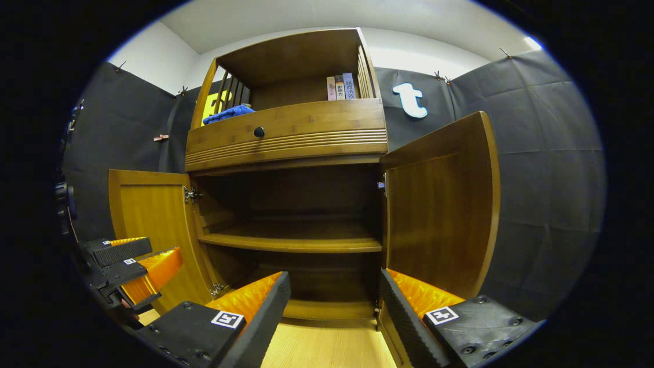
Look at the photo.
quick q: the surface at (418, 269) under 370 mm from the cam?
Yes
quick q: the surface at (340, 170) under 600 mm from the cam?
No
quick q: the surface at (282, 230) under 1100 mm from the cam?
Yes
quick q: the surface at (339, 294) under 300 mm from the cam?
No
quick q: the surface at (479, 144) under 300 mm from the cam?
Yes
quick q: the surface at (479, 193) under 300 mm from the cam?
Yes
